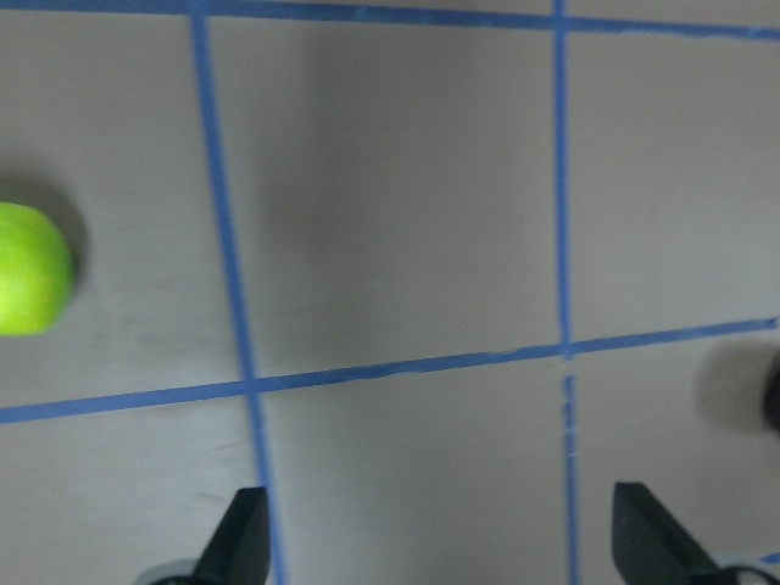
delta to the lime green apple at [37, 261] (gripper frame) (cm): left by 19.3, up by 6.0 and forward by 13.1
